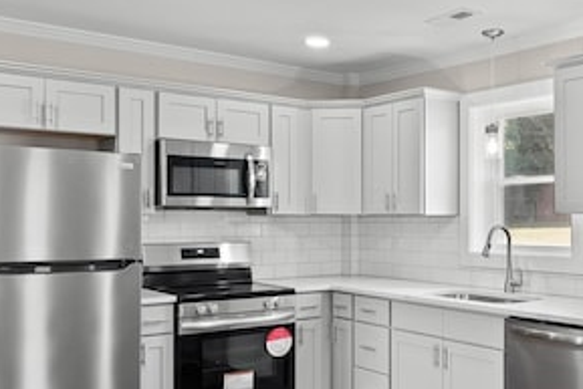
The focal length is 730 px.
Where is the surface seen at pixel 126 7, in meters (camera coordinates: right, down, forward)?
(-0.87, -1.01, 4.21)

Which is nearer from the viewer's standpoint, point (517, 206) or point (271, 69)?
point (517, 206)

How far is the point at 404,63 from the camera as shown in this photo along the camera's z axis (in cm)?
537

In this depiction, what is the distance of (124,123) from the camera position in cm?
467

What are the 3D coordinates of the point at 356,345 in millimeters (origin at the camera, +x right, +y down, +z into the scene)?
(422, 977, 4687)

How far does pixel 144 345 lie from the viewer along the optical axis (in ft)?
14.0

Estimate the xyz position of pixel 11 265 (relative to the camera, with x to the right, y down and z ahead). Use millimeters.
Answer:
(-1321, 345, 3767)

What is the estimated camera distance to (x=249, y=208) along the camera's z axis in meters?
5.05

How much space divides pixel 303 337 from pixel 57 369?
155cm

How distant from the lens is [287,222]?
219 inches

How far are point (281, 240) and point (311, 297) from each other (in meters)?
0.80

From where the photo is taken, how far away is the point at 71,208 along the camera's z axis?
3.88 m

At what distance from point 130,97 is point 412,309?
84.3 inches

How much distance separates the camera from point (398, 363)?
431 centimetres

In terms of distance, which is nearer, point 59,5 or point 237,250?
point 59,5

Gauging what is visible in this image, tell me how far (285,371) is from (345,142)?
67.3 inches

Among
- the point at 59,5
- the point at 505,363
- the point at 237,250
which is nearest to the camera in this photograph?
the point at 505,363

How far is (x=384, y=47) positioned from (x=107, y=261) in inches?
89.1

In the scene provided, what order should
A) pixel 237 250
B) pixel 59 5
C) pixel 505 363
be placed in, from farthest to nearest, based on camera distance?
pixel 237 250
pixel 59 5
pixel 505 363

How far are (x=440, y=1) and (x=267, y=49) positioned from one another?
157 cm

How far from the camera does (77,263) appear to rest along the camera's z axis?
390 centimetres

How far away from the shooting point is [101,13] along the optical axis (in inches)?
171

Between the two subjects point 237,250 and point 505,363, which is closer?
point 505,363
